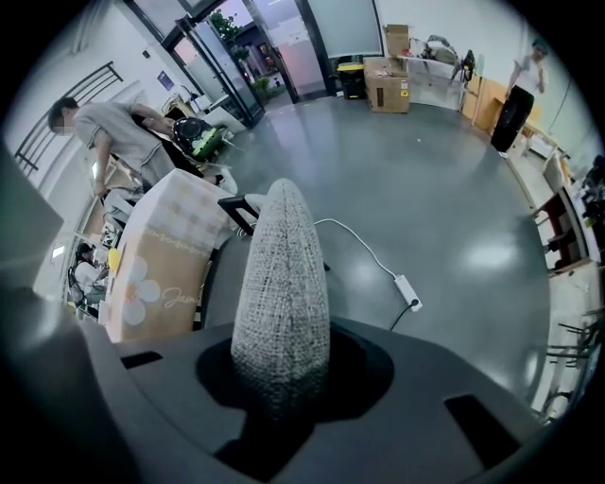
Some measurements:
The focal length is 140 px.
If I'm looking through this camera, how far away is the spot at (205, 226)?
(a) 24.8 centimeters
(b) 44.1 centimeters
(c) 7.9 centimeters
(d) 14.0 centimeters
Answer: b
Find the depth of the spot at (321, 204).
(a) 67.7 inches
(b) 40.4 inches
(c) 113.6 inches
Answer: b
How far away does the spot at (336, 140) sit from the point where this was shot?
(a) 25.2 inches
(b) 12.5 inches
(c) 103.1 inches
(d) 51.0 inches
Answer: d
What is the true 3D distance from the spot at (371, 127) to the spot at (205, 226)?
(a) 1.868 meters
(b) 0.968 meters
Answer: a
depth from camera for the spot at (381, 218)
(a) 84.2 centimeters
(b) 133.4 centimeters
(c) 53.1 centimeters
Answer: a
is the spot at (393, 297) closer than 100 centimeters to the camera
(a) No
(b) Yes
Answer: b
